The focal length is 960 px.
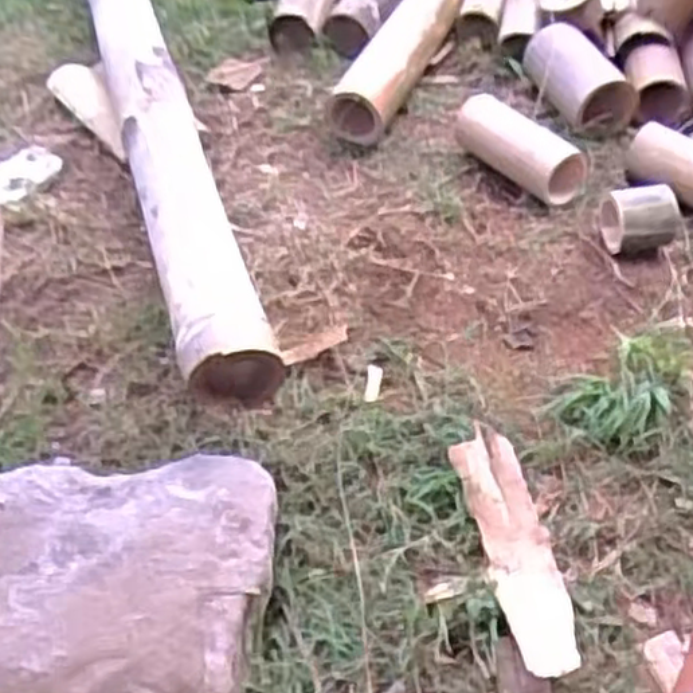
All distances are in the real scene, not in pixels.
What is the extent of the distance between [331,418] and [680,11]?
0.685m

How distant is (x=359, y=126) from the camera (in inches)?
41.17

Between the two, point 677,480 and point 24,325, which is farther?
point 24,325

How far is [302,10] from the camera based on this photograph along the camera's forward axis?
3.996 feet

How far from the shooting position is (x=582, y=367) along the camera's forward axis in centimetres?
83.9

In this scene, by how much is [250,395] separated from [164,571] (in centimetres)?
13.6

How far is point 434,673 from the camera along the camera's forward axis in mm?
700

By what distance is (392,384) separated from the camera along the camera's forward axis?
836 mm

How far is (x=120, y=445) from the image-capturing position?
0.820 m

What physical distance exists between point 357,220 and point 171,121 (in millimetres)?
197

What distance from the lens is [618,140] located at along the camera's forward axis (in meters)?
1.046

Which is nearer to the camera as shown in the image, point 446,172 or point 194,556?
point 194,556

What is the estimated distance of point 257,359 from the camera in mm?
685

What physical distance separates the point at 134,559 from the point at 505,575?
0.272 metres

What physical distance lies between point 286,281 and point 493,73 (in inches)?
17.65

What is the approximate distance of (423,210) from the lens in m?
0.977

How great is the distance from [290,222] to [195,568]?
39.6cm

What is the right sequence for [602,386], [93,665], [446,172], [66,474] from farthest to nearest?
[446,172] → [602,386] → [66,474] → [93,665]

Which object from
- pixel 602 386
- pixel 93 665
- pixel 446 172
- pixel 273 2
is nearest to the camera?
pixel 93 665

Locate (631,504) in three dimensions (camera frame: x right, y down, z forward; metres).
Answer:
(0.237, 0.131, 0.771)

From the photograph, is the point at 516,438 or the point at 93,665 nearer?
the point at 93,665

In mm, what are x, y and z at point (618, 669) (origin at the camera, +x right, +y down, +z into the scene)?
(204, 242, 695)

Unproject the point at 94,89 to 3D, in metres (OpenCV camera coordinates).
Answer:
(-0.272, -0.282, 1.110)
